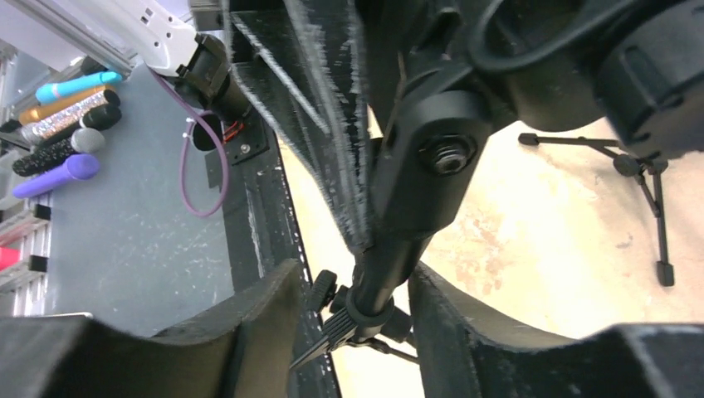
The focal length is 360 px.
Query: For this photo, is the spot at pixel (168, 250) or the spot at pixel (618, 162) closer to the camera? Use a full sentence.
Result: In the comparison between the spot at pixel (168, 250) and the spot at pixel (618, 162), the closer to the camera is the spot at pixel (618, 162).
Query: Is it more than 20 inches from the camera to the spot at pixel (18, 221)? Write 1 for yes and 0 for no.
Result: 1
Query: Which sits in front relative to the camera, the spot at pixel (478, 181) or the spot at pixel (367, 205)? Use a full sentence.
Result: For the spot at pixel (478, 181) versus the spot at pixel (367, 205), closer to the camera is the spot at pixel (367, 205).
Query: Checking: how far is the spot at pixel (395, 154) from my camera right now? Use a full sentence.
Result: The image puts the spot at pixel (395, 154) at a depth of 3.4 inches.
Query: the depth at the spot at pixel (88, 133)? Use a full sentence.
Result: The scene depth at the spot at pixel (88, 133) is 26.7 inches.
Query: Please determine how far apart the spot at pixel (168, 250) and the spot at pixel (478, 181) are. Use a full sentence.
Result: The direct distance between the spot at pixel (168, 250) and the spot at pixel (478, 181) works out to 18.5 inches.
